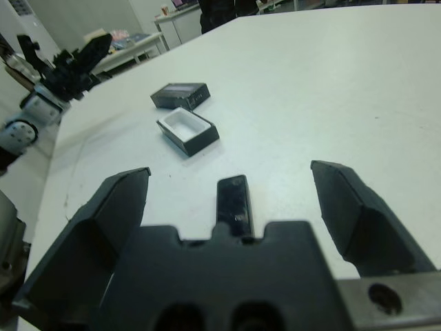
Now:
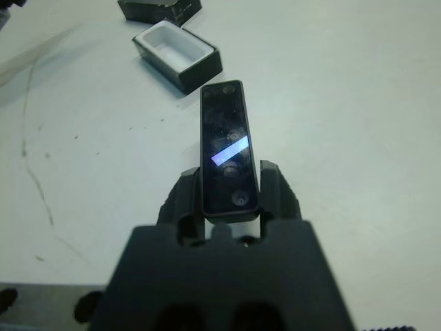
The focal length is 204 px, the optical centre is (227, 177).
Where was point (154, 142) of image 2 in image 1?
[162, 192]
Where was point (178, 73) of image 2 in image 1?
[183, 142]
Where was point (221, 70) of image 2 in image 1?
[217, 138]
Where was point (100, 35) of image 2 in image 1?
[136, 119]
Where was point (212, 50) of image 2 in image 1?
[209, 125]
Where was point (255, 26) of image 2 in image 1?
[246, 106]
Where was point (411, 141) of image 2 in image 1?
[364, 181]
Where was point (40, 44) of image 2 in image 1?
[92, 126]
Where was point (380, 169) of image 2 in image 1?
hidden
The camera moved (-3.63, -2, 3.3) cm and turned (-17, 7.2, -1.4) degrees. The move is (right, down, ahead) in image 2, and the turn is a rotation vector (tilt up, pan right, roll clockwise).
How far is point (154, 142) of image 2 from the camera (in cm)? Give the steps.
Same point in image 1: (162, 192)
Lens distortion: small
With the camera's turn undone = (162, 192) rotated by (17, -7.2, 1.4) degrees = (131, 128)
Shift in x = 131 - 154 = -23 px
Pixels from centre = 131 - 227 = -96 px
Depth = (focal length · move right - pixels from centre · move ahead) / shift = (204 · (-3.63) - (-96) · 3.3) / (-23) = (-740.52 - (-316.8)) / (-23) = -423.72 / (-23) = 18.4 cm
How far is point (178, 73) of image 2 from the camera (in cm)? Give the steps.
Same point in image 1: (183, 142)
Lens distortion: small
With the camera's turn undone = (183, 142) rotated by (17, -7.2, 1.4) degrees = (151, 70)
Shift in x = 151 - 178 = -27 px
Pixels from centre = 151 - 227 = -76 px
Depth = (focal length · move right - pixels from centre · move ahead) / shift = (204 · (-3.63) - (-76) · 3.3) / (-27) = (-740.52 - (-250.8)) / (-27) = -489.72 / (-27) = 18.1 cm
